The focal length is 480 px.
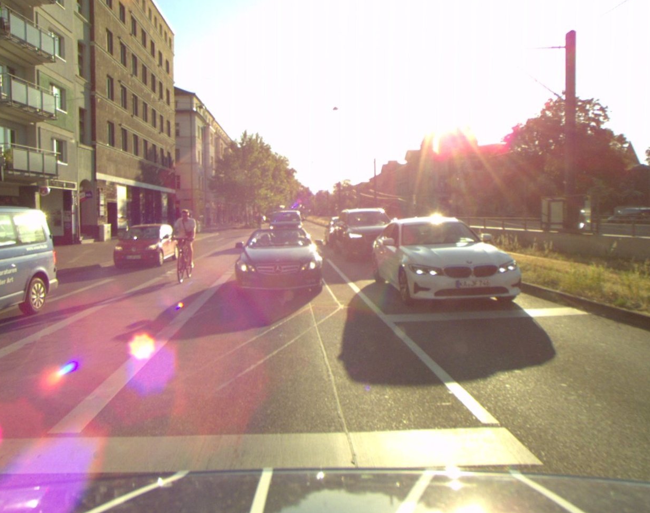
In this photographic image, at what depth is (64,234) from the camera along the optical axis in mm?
25737

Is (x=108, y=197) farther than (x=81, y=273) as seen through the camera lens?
Yes

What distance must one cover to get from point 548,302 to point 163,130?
42.1 metres

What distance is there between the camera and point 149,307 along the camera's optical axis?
9.21 meters

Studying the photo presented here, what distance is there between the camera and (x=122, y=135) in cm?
3312

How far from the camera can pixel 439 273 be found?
25.7 feet

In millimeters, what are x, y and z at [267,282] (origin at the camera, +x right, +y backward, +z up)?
(-1255, -9817, -515)

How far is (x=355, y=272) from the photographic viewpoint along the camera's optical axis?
14.3m

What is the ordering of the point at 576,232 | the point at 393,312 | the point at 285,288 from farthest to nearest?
the point at 576,232 → the point at 285,288 → the point at 393,312

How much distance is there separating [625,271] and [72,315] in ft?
41.2

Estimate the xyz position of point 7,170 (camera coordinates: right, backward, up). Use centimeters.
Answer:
(-1361, -1880, 368)

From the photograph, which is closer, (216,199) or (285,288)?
(285,288)

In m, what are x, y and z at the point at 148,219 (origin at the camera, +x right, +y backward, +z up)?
(-17.26, -44.49, 3.54)

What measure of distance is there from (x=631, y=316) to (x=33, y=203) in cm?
2347

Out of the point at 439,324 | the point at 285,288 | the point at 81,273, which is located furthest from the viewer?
the point at 81,273

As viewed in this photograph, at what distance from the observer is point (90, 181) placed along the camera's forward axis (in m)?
27.7

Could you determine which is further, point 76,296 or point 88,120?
point 88,120

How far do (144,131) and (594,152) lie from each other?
2434 inches

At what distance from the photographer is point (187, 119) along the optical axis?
59.7 metres

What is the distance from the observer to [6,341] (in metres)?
6.74

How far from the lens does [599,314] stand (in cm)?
744

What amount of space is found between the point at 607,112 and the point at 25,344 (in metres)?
85.8

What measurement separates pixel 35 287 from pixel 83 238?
2126 cm
